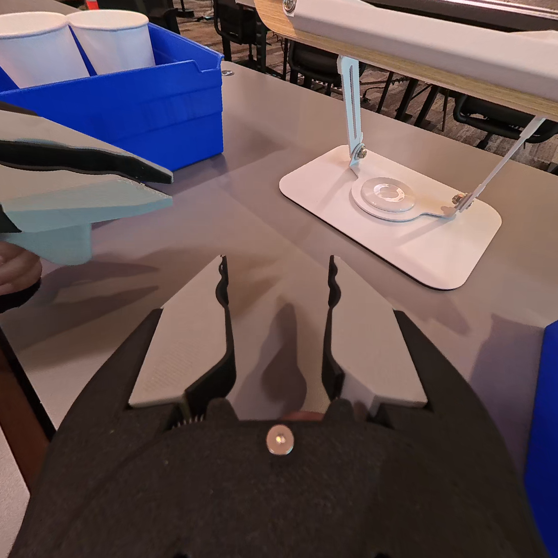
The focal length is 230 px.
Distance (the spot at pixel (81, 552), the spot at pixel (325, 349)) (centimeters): 6
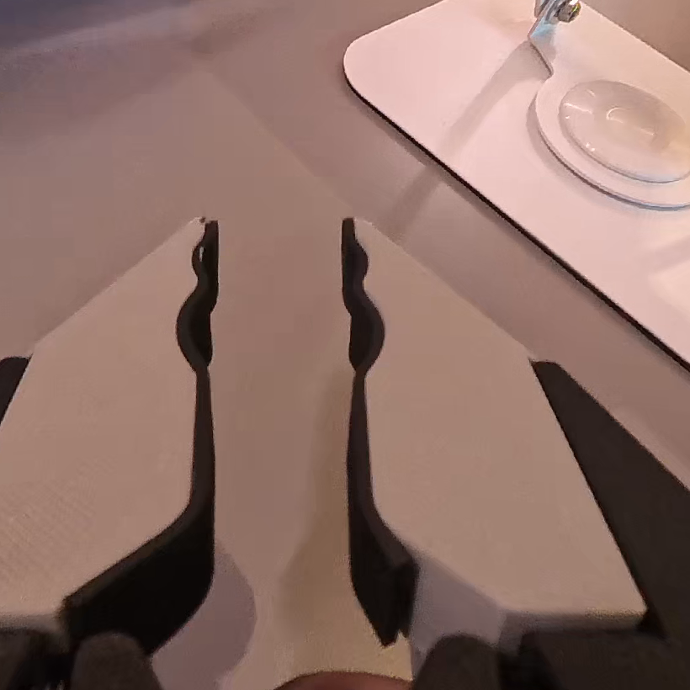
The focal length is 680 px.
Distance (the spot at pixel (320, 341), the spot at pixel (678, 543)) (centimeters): 15
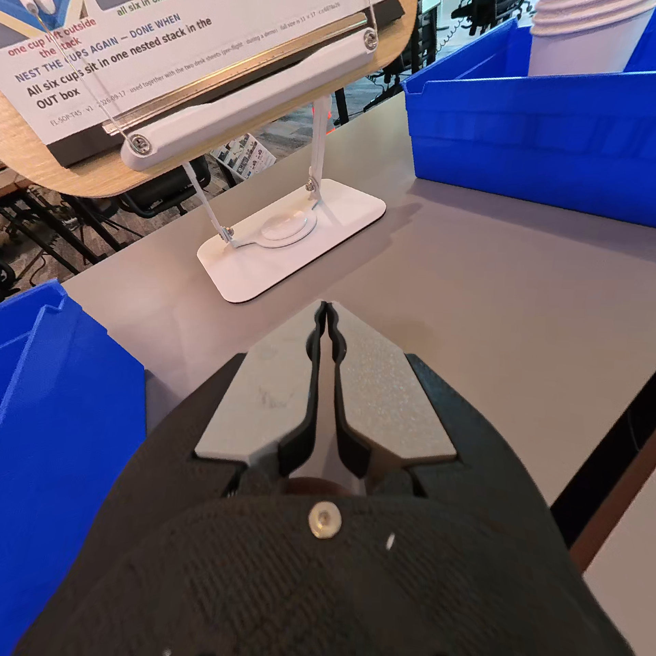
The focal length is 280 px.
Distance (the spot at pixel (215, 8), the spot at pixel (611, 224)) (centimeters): 35
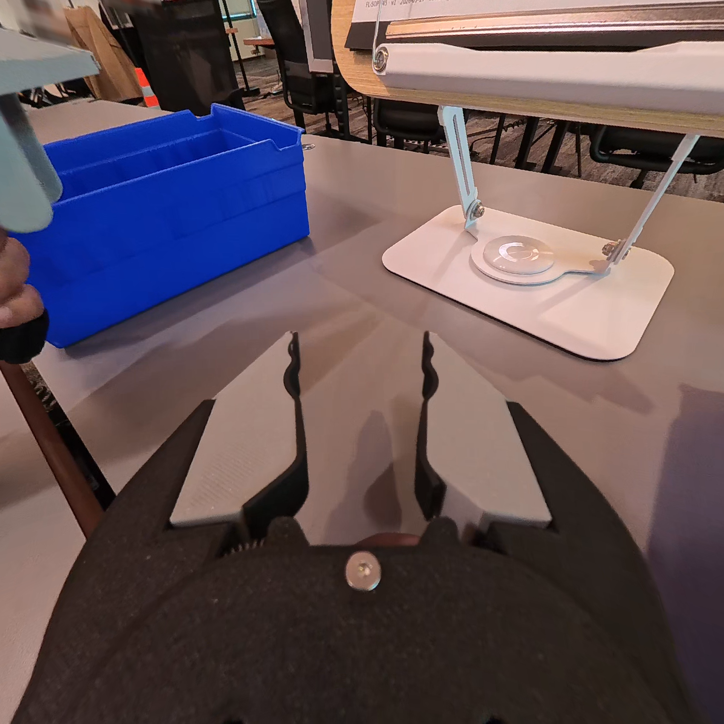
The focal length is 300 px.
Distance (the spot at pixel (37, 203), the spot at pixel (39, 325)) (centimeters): 8
